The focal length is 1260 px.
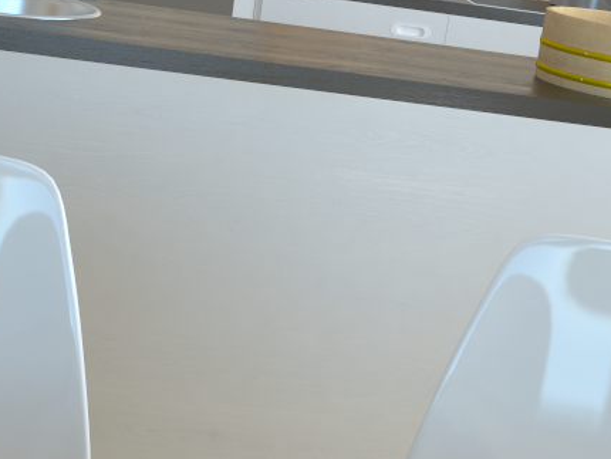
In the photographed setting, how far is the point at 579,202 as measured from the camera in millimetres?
2287

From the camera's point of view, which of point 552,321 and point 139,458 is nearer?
point 552,321

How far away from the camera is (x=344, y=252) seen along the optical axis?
230 cm

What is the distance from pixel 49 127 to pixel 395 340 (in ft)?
2.42

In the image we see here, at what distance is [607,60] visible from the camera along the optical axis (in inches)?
91.7

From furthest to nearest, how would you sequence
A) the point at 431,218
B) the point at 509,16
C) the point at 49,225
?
the point at 509,16, the point at 431,218, the point at 49,225

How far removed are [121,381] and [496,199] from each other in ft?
2.49

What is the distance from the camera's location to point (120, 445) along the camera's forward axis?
7.82 ft

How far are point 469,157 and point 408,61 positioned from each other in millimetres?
292

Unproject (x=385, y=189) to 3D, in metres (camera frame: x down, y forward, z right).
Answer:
(-0.07, 2.27, 0.14)

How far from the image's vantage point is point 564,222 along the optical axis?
2.30 meters

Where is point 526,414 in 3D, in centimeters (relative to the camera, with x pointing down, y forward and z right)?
(22, 154, 27)

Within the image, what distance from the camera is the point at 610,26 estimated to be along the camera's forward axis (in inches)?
91.2

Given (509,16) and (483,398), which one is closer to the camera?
(483,398)

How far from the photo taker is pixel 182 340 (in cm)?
233

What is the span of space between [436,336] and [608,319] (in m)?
0.84

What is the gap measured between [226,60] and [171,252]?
1.19 feet

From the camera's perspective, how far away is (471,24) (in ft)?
13.1

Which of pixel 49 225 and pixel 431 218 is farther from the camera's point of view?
pixel 431 218

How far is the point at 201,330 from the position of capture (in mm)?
2327

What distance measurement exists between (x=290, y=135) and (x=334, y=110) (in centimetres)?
9

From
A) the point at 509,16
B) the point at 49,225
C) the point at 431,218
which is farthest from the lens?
the point at 509,16

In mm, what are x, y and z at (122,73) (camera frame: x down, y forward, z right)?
(-272, 2189, -317)
